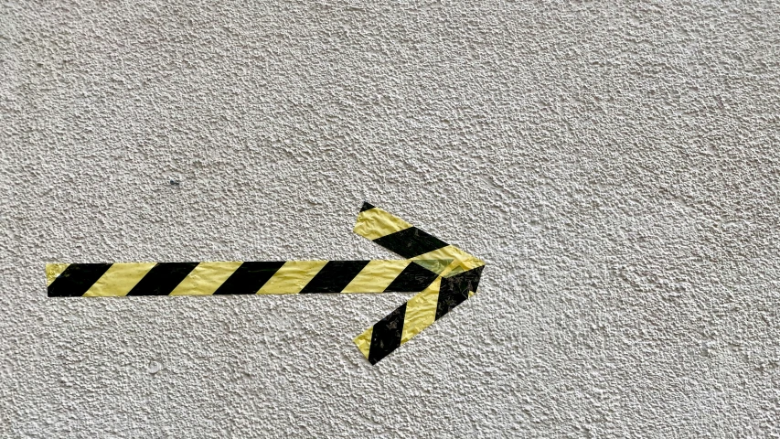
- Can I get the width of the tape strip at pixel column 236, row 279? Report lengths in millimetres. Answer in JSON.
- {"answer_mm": 46}
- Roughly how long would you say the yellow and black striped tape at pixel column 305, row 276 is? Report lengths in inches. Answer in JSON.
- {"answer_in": 25.6}
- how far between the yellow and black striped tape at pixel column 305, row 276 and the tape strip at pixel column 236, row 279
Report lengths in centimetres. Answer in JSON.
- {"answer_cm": 10.5}
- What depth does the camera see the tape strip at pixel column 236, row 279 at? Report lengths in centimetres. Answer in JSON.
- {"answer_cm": 83.8}
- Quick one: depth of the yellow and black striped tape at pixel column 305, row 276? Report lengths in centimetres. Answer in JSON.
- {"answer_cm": 83.9}
